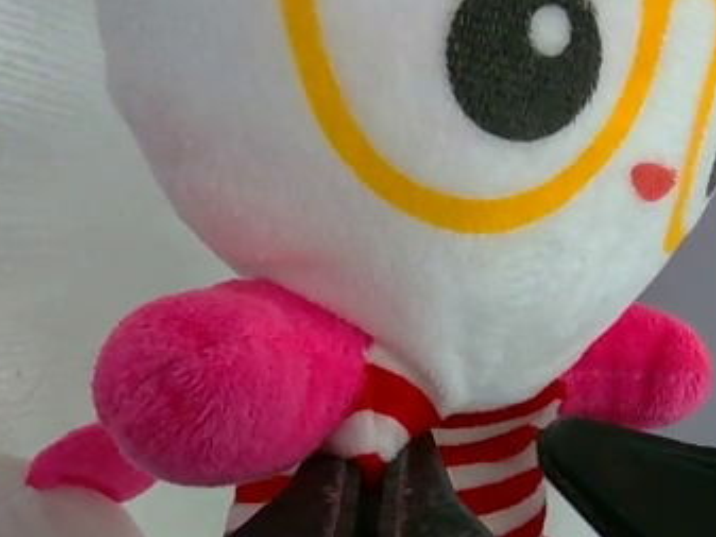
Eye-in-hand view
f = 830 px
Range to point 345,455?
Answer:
0.120 meters
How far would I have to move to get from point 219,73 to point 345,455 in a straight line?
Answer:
0.055 meters
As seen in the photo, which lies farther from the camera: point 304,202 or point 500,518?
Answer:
point 500,518
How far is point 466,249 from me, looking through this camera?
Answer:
0.109 meters
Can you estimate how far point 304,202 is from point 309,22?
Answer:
0.023 meters
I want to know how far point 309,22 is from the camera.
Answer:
0.103 meters
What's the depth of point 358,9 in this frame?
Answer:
0.101 meters
